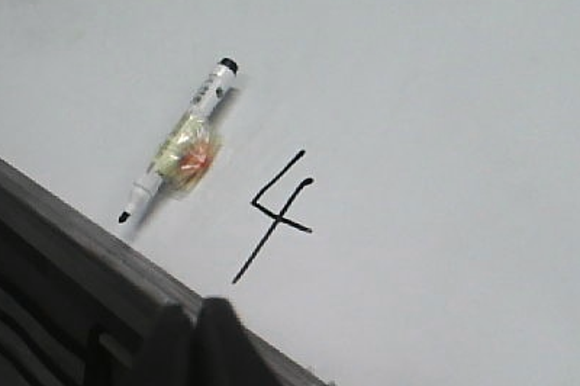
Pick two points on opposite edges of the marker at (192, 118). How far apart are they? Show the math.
Physical size ≈ 12.8 cm
Edges: (121, 222), (233, 61)
Size in the image = sqrt((233 - 121)^2 + (222 - 61)^2) = 196 px
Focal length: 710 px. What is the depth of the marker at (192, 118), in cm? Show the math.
Depth = focal length * physical size / size in the image = 710 * 12.8 / 196 = 46.4 cm
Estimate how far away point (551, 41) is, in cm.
37.1
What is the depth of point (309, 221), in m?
0.39
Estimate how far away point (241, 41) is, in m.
0.50
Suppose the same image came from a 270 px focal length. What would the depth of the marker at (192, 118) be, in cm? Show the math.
Depth = focal length * physical size / size in the image = 270 * 12.8 / 196 = 17.6 cm
